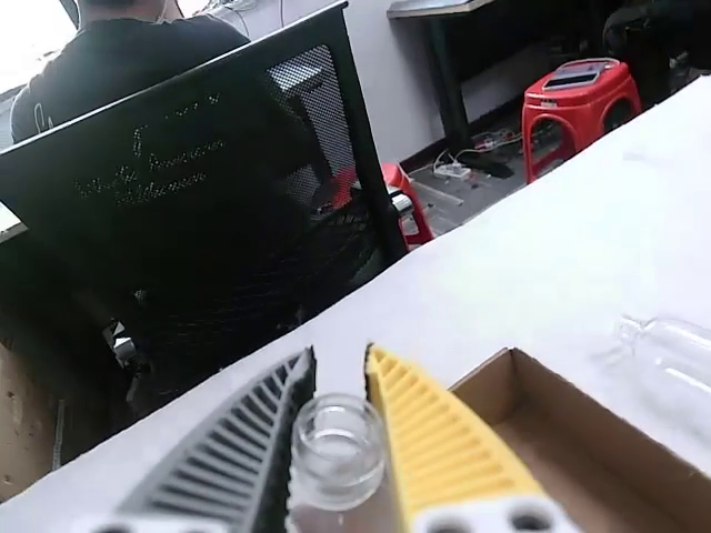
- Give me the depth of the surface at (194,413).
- Looks like 16.8 in.
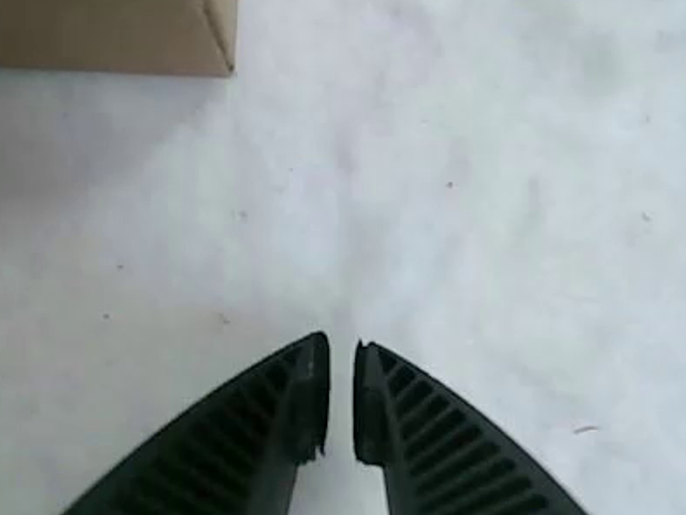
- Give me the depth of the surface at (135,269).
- Looks like 5.9 in.
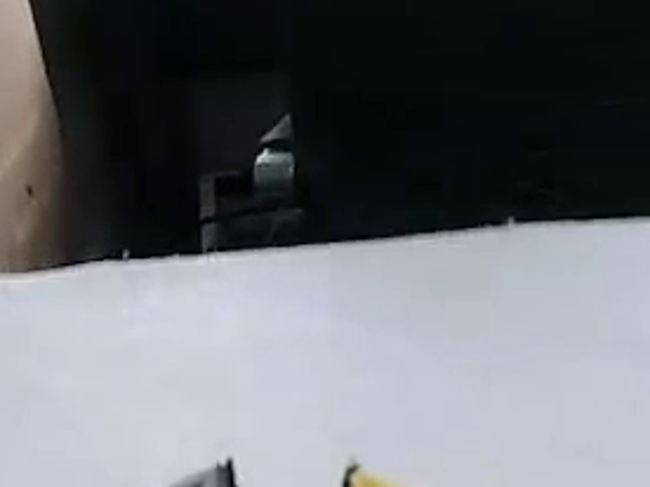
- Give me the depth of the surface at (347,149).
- Looks like 26.0 in.
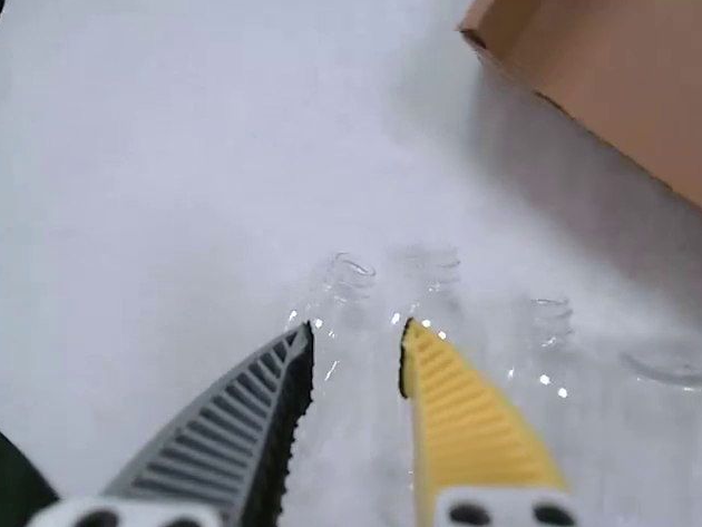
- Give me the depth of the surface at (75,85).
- Looks like 9.8 in.
